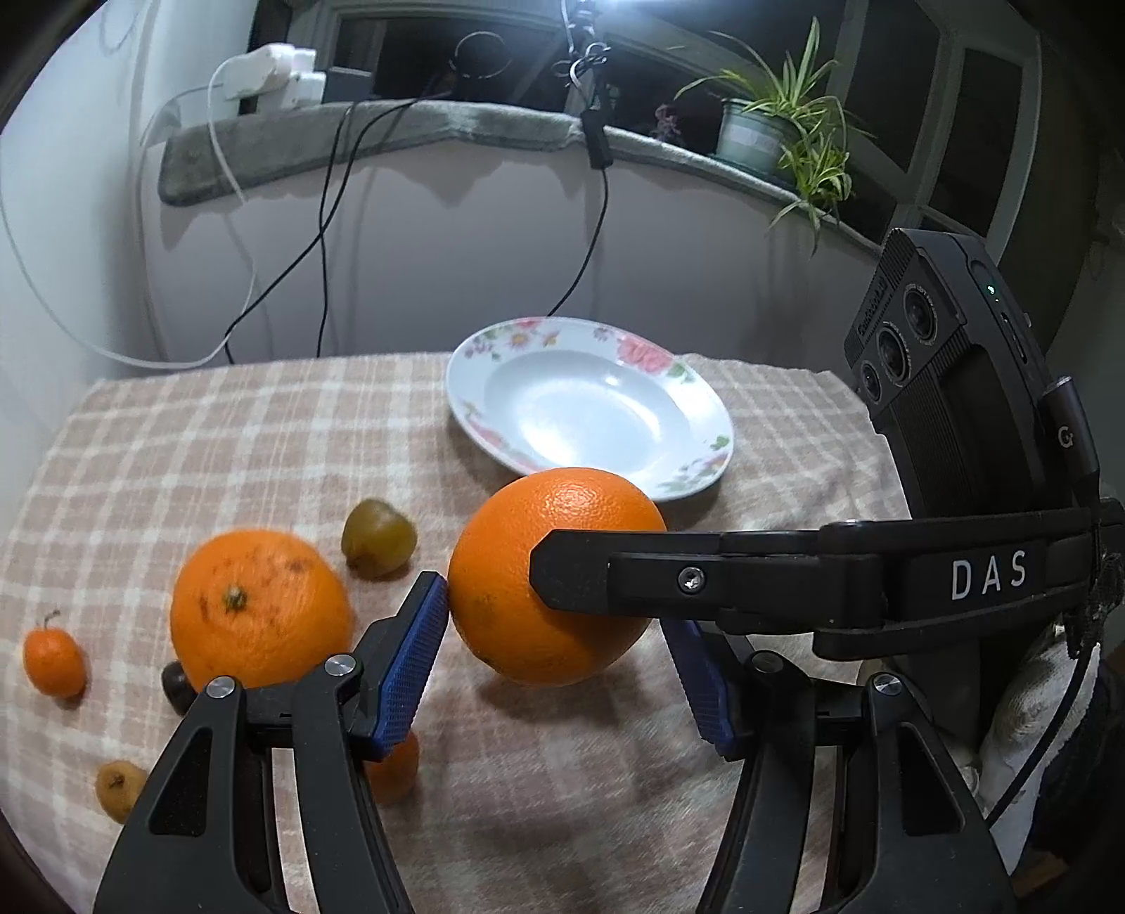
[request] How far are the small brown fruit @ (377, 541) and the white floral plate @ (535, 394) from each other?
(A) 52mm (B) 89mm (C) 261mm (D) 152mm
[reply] D
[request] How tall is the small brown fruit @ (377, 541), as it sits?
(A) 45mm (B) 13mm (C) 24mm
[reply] C
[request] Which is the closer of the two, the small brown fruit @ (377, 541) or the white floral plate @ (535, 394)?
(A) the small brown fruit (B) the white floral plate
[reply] A
